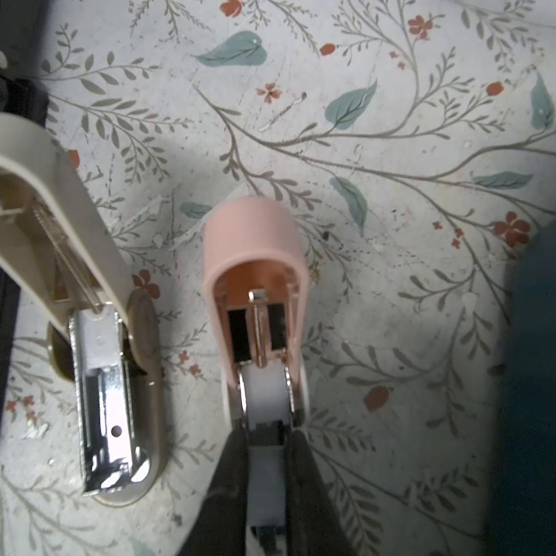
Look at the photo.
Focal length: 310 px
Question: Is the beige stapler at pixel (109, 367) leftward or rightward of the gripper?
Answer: Left, that's it.

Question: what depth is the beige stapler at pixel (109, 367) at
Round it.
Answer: I'd say 10 cm.

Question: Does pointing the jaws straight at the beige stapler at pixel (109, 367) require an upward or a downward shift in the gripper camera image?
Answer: Looks like up.

